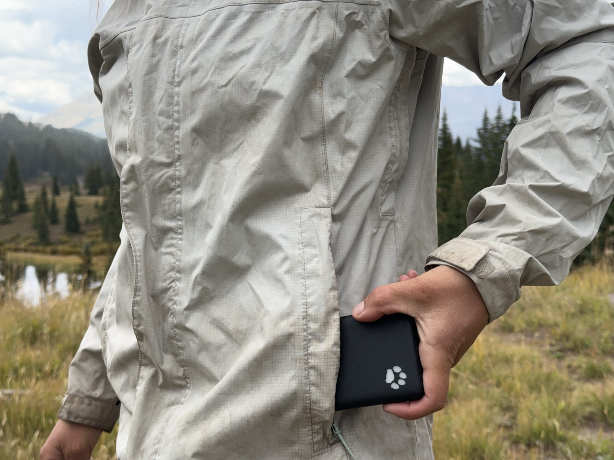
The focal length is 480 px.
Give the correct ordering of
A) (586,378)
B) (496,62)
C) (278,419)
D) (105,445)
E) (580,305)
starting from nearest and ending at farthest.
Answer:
(278,419) → (496,62) → (105,445) → (586,378) → (580,305)

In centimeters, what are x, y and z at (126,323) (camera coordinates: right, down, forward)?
(-41, 21, 109)

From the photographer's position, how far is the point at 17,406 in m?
2.51

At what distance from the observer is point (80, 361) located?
133cm

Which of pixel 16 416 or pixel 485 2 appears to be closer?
pixel 485 2

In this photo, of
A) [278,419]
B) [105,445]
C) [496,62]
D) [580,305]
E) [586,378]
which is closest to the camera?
[278,419]

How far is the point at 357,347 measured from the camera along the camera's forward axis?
0.84m

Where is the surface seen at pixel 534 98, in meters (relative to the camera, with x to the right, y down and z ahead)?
(0.48, -0.28, 1.00)

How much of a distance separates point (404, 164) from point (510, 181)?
0.67 ft

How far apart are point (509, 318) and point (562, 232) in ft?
13.1

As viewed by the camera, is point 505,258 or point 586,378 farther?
point 586,378

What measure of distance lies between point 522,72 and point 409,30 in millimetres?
277

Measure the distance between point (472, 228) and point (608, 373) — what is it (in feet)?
9.80

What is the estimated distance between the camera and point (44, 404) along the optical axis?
2562mm

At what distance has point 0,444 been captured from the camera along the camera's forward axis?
2195mm

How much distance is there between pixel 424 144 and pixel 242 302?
1.74 feet

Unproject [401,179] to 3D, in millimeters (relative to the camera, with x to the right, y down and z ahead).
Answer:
(203, -109, 1018)

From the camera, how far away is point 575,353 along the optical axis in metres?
3.68

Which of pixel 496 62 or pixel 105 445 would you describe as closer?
pixel 496 62

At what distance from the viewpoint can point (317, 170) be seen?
887mm

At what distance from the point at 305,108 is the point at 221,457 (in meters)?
0.64

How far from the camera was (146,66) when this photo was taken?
3.15 feet

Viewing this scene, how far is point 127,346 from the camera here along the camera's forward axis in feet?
3.41
